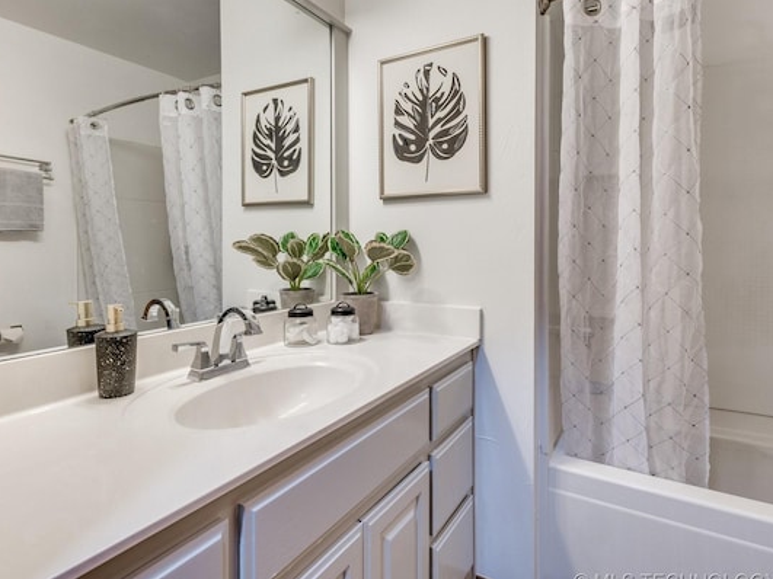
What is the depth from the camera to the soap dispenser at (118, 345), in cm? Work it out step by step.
Edge pixels: (116, 303), (116, 398)
Real size across the view ≈ 18.8 cm
Size in the image = 398 - 303 = 95 px
Focal length ≈ 430 px
Depth = focal length * real size / size in the image = 430 * 18.8 / 95 = 85.1 cm
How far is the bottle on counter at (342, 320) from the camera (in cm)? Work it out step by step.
Edge pixels: (342, 301), (342, 344)
Real size across the view ≈ 13.6 cm
Size in the image = 344 - 301 = 43 px
Depth = focal length * real size / size in the image = 430 * 13.6 / 43 = 136.0 cm
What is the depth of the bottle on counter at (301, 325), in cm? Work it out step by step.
Edge pixels: (301, 304), (301, 346)
Real size across the view ≈ 12.8 cm
Size in the image = 346 - 304 = 42 px
Depth = focal length * real size / size in the image = 430 * 12.8 / 42 = 131.0 cm
